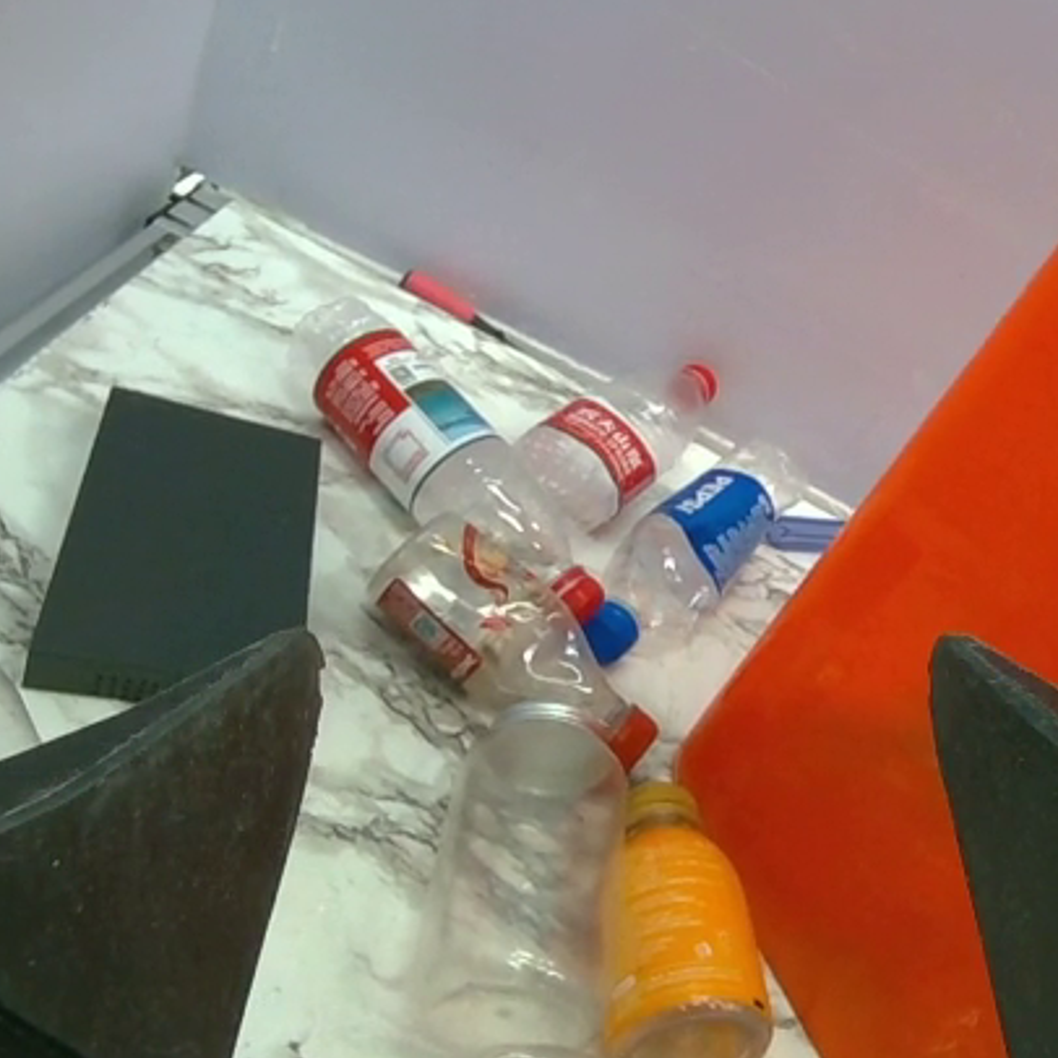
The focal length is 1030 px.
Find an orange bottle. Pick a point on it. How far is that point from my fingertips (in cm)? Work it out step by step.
Where the fingertips would meet: at (624, 658), depth ≈ 14.9 cm
Orange bottle: at (689, 973), depth ≈ 37.6 cm
Ahead = object depth − fingertip depth = 37.6 − 14.9 = 22.7 cm
Right of the fingertips ≈ 1.4 cm
Down from the fingertips ≈ 14.5 cm
Distance = √(ahead² + right² + down²) = √(22.7² + 1.4² + 14.5²) = 27.0 cm
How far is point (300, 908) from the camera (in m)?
0.383
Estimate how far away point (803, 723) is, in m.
0.445
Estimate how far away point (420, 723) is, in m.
0.468
